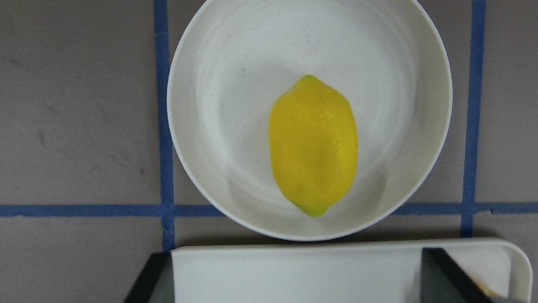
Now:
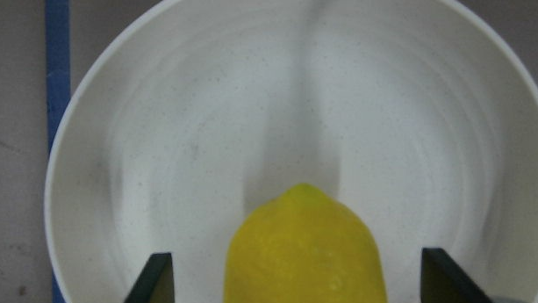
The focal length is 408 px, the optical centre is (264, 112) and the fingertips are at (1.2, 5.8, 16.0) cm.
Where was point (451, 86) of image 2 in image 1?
[385, 20]
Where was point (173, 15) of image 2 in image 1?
out of view
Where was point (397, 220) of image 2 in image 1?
[363, 104]
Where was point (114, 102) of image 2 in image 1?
[198, 44]
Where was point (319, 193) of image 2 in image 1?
[316, 81]
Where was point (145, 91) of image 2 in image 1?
[214, 38]
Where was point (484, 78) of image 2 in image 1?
[401, 13]
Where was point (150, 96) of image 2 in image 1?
[217, 41]
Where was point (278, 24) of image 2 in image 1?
out of view
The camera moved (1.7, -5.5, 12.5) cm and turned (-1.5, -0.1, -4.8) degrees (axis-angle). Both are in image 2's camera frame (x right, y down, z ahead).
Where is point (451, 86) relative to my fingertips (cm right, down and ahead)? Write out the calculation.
Match in image 1: (385, 20)
Lens distortion: small
Corrected for the turn = (385, 20) rotated by (1.5, 0.1, 4.8) degrees = (394, 19)
Parallax in y = 19 - 86 = -67 px
Pixels from centre = 19 - 112 = -93 px
Depth = (focal length × move down - pixels from centre × move ahead) / parallax = (408 × (-5.5) - (-93) × 12.5) / (-67) = (-2244 - (-1162.5)) / (-67) = -1081.5 / (-67) = 16.1 cm
Right of the camera = (x - centre x) × depth / focal length = (451 - 264) × 16.1 / 408 = 7.4 cm
Down from the camera = (y - centre y) × depth / focal length = (86 - 112) × 16.1 / 408 = -1.0 cm
Offset = (right, down, depth) - fingertips = (7.4, -1.0, 16.1) - (1.2, 5.8, 16.0) = (6.2, -6.8, 0.1) cm
Would closing now pinch that exact spot? no
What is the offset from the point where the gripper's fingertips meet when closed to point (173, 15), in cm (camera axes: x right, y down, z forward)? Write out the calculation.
Match in image 1: out of view, so can't triangulate
Depth by eye ≈ 14.3 cm
Right of the camera = (x - centre x) × depth / focal length = (173 - 264) × 14.3 / 408 = -3.2 cm
Down from the camera = (y - centre y) × depth / focal length = (15 - 112) × 14.3 / 408 = -3.4 cm
Offset = (right, down, depth) - fingertips = (-3.2, -3.4, 14.3) - (1.2, 5.8, 16.0) = (-4.4, -9.2, -1.7) cm
Would closing now pinch that exact spot? no
